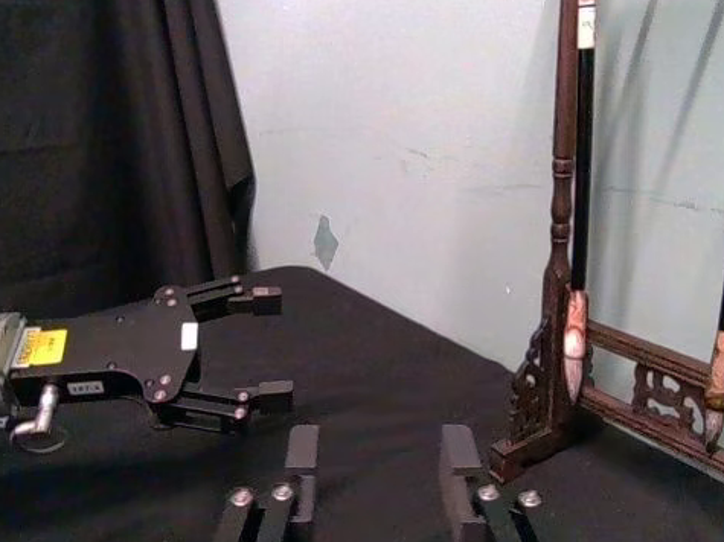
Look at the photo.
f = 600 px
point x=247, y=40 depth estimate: 0.84 m
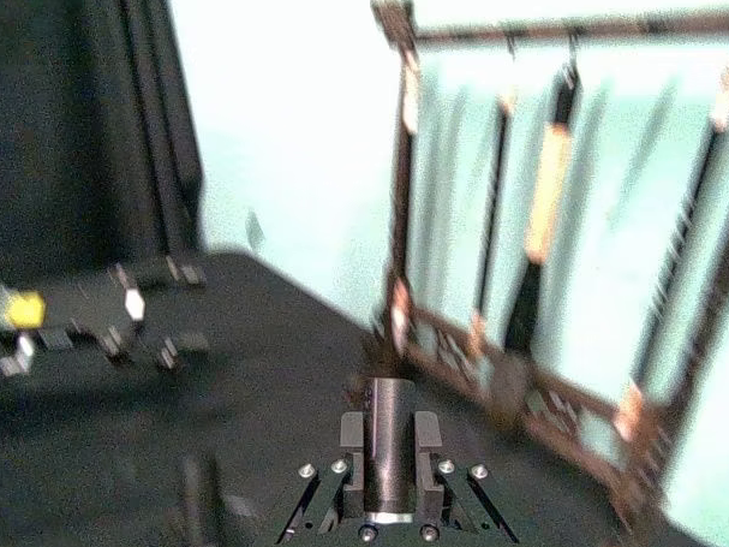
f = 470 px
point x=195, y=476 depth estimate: 0.24 m
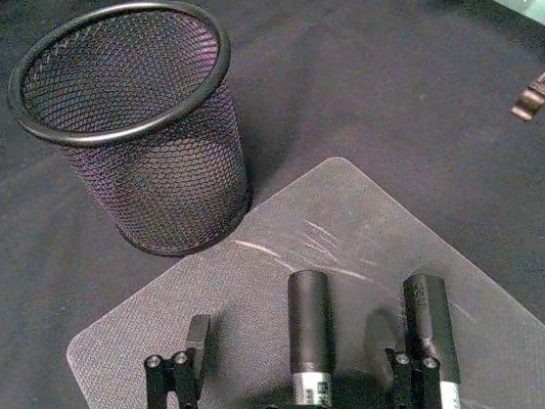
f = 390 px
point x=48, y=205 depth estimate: 0.23 m
